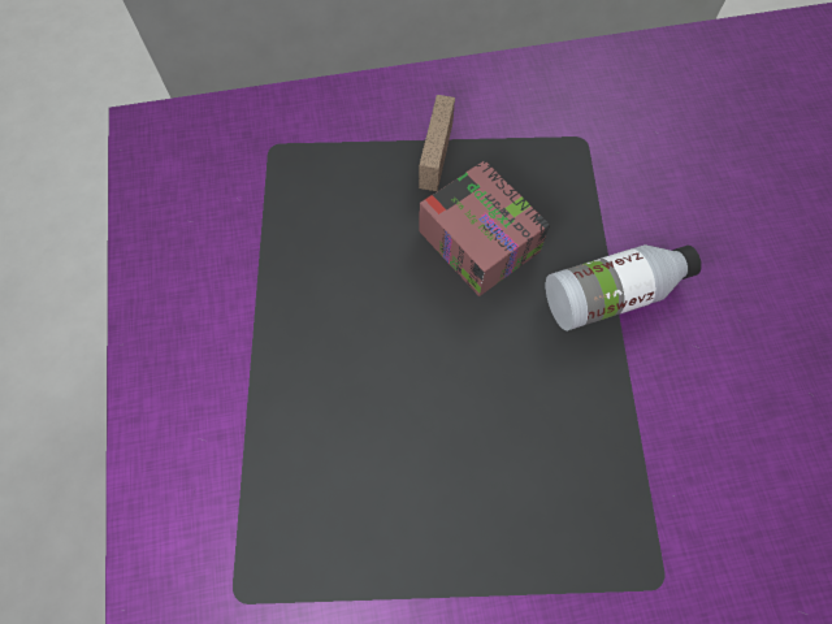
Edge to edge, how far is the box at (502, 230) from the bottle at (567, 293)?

around 3.2 centimeters

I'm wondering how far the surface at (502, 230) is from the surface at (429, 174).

around 10.8 centimeters

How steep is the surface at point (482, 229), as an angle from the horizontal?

around 0 degrees

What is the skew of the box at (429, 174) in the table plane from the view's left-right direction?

around 78 degrees

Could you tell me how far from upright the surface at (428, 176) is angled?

around 0 degrees

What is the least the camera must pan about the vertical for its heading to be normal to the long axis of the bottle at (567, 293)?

around 19 degrees

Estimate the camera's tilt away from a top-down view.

around 24 degrees

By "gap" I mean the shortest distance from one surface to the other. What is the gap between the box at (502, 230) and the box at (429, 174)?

around 2.7 centimeters

